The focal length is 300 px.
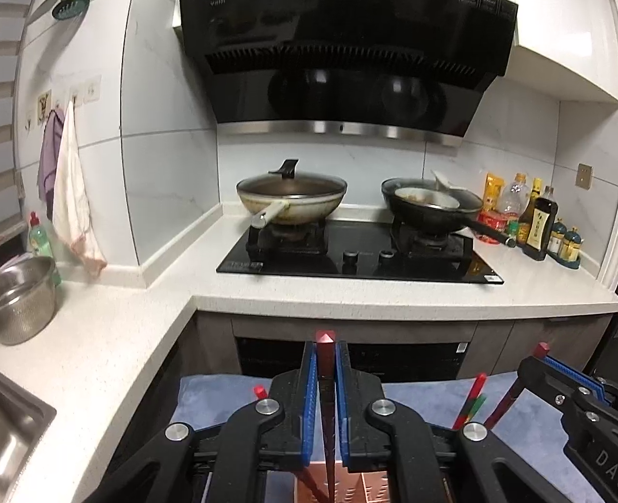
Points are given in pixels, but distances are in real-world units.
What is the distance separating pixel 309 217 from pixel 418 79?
1.845 ft

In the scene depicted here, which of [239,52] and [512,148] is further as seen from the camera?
[512,148]

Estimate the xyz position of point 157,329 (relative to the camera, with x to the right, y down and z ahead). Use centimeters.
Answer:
(-29.3, 14.4, 50.1)

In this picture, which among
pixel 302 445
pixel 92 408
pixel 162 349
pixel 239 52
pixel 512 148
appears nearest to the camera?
pixel 302 445

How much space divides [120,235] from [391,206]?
728 millimetres

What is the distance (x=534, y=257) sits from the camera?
83.5 centimetres

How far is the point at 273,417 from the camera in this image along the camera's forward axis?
7.4 centimetres

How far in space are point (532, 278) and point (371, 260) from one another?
51.2cm

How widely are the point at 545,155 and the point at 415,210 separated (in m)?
0.838

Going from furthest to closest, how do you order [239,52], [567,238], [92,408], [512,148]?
[512,148]
[567,238]
[239,52]
[92,408]

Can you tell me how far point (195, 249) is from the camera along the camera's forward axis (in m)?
0.852

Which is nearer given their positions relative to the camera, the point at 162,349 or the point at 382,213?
the point at 162,349

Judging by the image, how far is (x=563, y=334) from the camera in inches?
24.46

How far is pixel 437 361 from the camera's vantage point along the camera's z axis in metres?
0.676

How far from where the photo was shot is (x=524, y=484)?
0.036 metres

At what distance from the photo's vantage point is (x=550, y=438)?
294 millimetres

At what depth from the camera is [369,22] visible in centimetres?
56.5

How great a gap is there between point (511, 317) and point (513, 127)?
834mm

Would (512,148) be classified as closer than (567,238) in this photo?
No

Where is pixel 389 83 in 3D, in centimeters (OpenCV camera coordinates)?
(24.2, -53.1, 80.0)

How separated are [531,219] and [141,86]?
1269mm

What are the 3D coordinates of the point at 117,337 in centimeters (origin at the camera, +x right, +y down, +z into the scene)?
(-37.4, 15.8, 46.8)

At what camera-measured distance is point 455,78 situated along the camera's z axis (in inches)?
28.04
